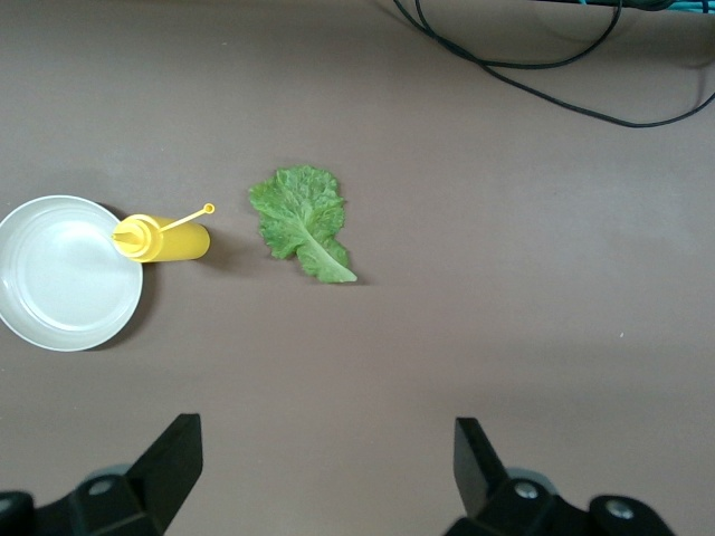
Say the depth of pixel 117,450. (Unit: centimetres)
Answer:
57.7 centimetres
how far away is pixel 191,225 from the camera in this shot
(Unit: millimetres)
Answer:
510 millimetres
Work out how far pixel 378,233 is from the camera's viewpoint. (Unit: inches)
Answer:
22.1 inches
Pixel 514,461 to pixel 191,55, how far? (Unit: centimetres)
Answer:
68.0 centimetres
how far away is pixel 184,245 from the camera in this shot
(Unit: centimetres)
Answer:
48.0 centimetres
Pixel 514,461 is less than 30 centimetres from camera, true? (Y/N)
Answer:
N
